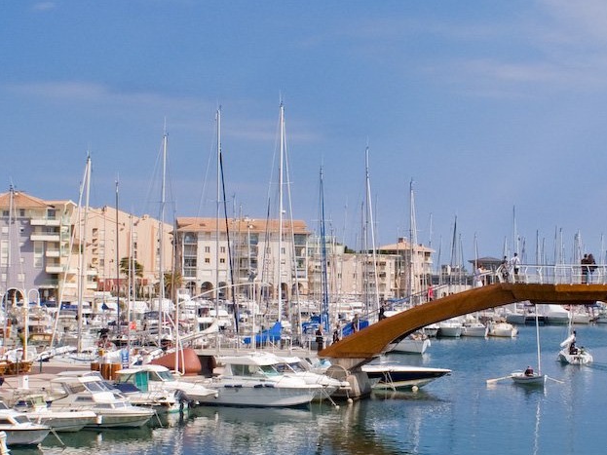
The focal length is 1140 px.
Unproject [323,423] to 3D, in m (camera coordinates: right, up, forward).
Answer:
(0.95, -9.12, 52.60)

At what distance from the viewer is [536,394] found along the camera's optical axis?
67720mm

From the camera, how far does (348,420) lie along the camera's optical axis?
2119 inches

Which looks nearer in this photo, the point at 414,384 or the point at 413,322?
the point at 413,322

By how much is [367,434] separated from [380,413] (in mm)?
7197

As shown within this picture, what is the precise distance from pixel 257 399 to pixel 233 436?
28.9 feet

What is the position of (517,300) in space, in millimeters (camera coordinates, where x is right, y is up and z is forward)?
(9918, -3379, 52258)

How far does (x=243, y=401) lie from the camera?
188ft

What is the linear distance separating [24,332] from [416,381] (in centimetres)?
2293

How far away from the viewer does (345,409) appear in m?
57.6

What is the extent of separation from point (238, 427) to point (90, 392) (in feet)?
22.3

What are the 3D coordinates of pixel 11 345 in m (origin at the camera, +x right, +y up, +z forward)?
(-20.38, -8.26, 80.03)

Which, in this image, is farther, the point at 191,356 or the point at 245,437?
the point at 191,356

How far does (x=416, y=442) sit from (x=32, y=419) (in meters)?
15.7

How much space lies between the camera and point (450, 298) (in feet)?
177

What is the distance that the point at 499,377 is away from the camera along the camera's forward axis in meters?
78.4

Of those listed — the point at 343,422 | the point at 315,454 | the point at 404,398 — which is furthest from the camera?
the point at 404,398

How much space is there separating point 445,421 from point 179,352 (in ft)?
57.4

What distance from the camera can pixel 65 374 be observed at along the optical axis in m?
59.1

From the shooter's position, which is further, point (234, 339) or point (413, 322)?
point (234, 339)

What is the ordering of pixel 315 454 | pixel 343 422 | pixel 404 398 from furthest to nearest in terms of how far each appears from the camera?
pixel 404 398 → pixel 343 422 → pixel 315 454

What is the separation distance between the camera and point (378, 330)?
5831 cm

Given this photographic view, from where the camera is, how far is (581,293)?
5024 centimetres
